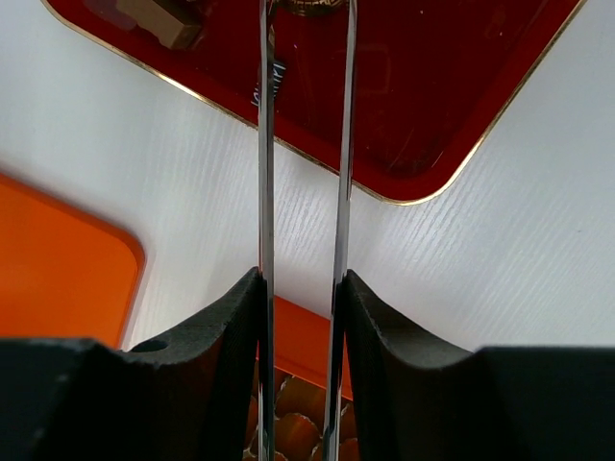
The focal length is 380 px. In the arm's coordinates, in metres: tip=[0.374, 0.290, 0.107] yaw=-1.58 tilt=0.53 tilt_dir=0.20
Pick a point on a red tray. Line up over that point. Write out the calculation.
Red tray: at (443, 64)
Spot straight below the gripper: (321, 209)
Error right in the picture ≈ 0.061 m
Error up in the picture ≈ 0.083 m
Picture right, in the arm's axes = (cos(yaw), sin(yaw)) = (cos(-1.58), sin(-1.58)) = (-0.009, -1.000)
Picture up, in the arm's axes = (-sin(yaw), cos(yaw)) = (1.000, -0.009)
Move = error right * picture right + error up * picture up = 0.061 * (-0.009, -1.000) + 0.083 * (1.000, -0.009) = (0.082, -0.062) m
New position = tip + move = (0.374, 0.290) + (0.082, -0.062) = (0.456, 0.228) m
Length of the move = sqrt(0.082^2 + (-0.062)^2) = 0.103 m
Lined up to begin with (within 0.02 m)? 0.103 >= 0.02, so no
